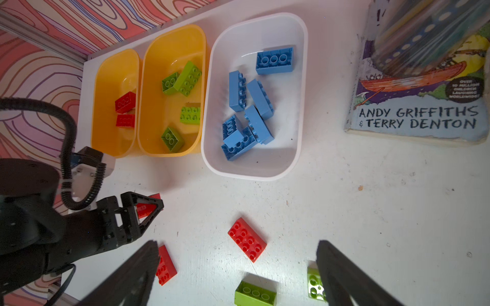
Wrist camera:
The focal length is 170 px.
[request] If a robot sorting these two by position mixed up its rule and ordered them left-to-right instead of right-to-left, which comes first, the book seen at (431, 107) or the red lego seen at (245, 237)?
[reply] the red lego
[request] After img = np.flipud(img), which side of the book seen at (431, 107) is the red lego seen at (245, 237) on, left or right?
[reply] left
[request] Suppose the small lime green brick seen at (191, 73) were placed in the book seen at (431, 107)'s spot. Would it appear smaller in the camera image than it does now?
[reply] no
